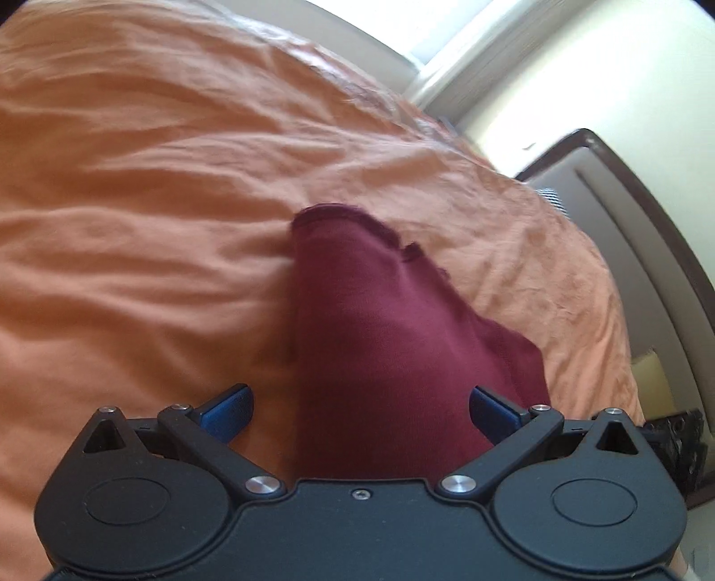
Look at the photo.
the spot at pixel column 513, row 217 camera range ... 52 cm
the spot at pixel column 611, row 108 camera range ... 119 cm
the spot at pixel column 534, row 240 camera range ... 53 cm
